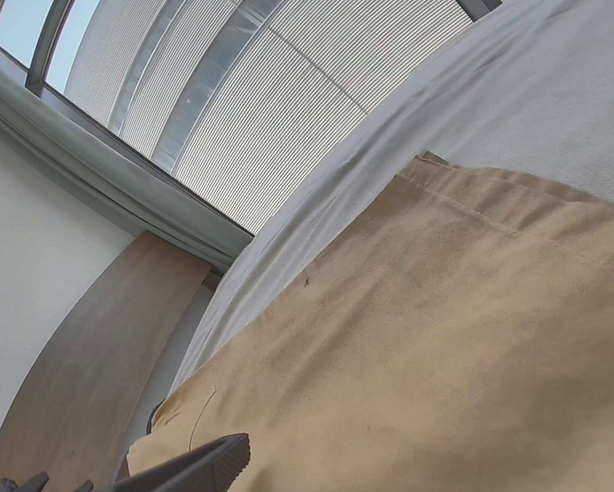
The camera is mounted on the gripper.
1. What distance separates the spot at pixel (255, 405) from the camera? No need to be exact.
15 centimetres
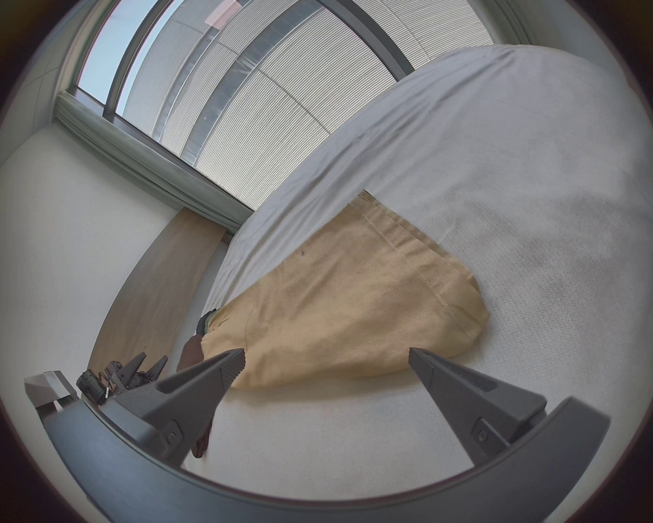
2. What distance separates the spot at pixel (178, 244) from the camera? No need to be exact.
96 centimetres
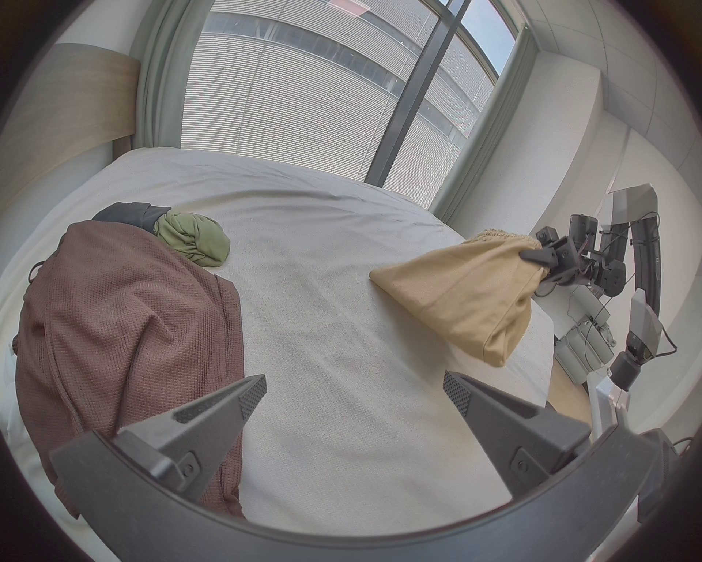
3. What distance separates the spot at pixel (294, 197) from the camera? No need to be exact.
53 centimetres
